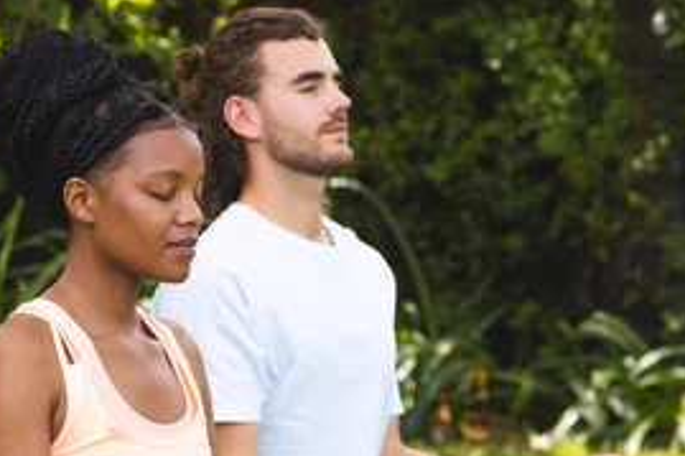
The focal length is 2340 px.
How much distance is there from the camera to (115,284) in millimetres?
3490

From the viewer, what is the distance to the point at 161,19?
32.1ft

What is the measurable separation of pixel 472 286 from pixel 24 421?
22.2 ft

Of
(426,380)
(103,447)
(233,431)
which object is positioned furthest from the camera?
(426,380)

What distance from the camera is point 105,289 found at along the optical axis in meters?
3.48

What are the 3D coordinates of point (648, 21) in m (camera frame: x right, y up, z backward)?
(1.28, 0.86, -9.82)

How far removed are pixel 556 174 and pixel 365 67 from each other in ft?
3.01

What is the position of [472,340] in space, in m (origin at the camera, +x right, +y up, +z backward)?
(0.53, -0.46, -9.58)

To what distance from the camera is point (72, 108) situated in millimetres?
3446

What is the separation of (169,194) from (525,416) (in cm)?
642

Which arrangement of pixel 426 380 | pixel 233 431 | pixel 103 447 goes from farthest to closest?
pixel 426 380, pixel 233 431, pixel 103 447

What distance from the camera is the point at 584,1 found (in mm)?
9613

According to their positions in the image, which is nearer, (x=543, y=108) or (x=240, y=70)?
(x=240, y=70)

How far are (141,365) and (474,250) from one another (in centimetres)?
639

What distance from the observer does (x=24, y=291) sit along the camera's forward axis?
8.62 m

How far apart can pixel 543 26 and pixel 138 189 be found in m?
6.44

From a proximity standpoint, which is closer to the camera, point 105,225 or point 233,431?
point 105,225

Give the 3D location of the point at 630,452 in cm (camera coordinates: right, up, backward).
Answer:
(112, -87, -904)

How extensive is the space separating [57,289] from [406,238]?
6.33m

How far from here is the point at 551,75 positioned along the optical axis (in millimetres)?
9587

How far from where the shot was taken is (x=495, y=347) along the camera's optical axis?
1002 cm

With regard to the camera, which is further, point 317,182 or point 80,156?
point 317,182

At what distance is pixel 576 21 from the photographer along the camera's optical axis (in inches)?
380
